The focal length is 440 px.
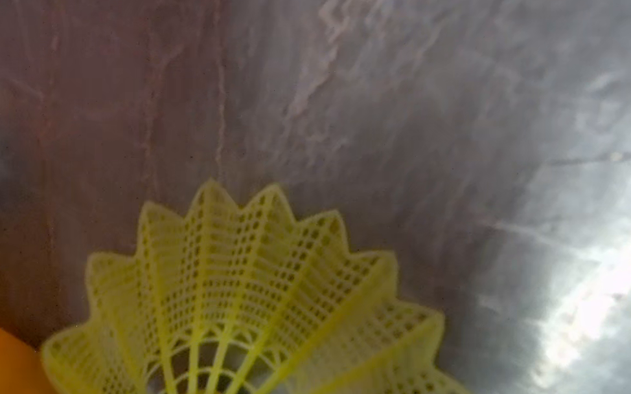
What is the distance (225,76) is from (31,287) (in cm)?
8.9

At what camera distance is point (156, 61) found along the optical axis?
0.270ft

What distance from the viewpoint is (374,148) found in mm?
80

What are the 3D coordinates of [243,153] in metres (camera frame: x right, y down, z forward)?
(-0.015, -0.008, 0.086)

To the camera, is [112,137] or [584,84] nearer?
[584,84]

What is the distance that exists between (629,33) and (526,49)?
0.012 metres

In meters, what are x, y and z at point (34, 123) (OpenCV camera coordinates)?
(-0.067, -0.016, 0.096)

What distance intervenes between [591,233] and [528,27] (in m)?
0.033

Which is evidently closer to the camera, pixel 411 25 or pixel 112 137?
pixel 411 25

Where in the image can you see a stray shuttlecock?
(238, 301)

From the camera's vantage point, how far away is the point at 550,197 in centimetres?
7.6

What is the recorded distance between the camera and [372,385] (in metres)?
0.082

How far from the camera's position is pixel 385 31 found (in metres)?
0.071

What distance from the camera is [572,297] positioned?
3.25 inches

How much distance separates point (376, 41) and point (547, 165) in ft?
0.107

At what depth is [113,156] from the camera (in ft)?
0.308

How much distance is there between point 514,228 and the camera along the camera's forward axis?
8.0 centimetres
